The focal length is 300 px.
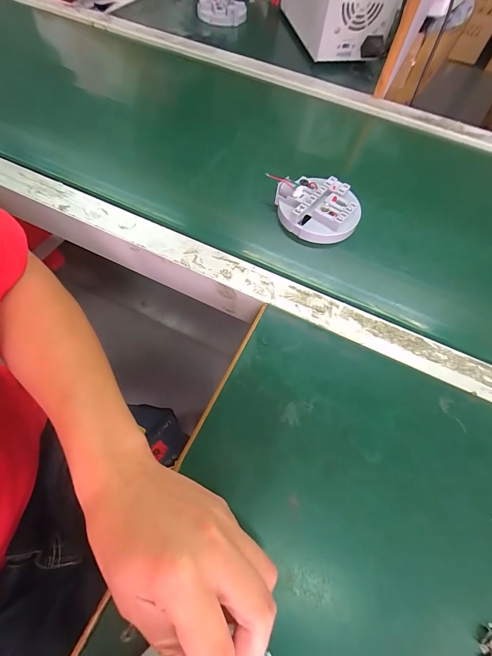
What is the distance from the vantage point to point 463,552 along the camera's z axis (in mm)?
230

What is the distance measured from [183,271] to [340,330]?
18.4 centimetres

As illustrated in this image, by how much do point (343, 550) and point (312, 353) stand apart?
15.6 cm

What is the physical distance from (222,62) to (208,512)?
756 mm

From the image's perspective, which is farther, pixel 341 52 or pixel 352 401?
pixel 341 52

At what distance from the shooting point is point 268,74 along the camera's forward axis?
562mm

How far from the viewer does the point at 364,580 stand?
21.8 centimetres

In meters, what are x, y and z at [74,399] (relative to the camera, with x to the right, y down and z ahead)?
(-0.127, 0.053, 0.225)

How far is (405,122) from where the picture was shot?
20.69 inches

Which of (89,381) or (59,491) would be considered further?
(59,491)

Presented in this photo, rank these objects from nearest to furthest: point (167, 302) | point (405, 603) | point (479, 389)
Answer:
point (405, 603), point (479, 389), point (167, 302)

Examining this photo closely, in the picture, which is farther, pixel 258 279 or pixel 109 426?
pixel 258 279

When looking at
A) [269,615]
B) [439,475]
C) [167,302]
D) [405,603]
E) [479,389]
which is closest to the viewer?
[269,615]

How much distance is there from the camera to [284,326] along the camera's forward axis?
1.001 feet

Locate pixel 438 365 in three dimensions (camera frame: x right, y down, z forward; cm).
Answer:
(19.1, 3.7, 29.9)

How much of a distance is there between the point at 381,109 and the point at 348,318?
18.00 inches

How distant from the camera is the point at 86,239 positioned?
39.1cm

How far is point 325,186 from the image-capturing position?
389 millimetres

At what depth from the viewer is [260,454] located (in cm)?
25.3

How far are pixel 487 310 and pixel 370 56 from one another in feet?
1.799

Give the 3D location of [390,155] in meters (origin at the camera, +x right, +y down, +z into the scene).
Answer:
(0.272, -0.326, 0.572)

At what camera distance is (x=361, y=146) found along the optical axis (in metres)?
0.585

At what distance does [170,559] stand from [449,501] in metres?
0.221
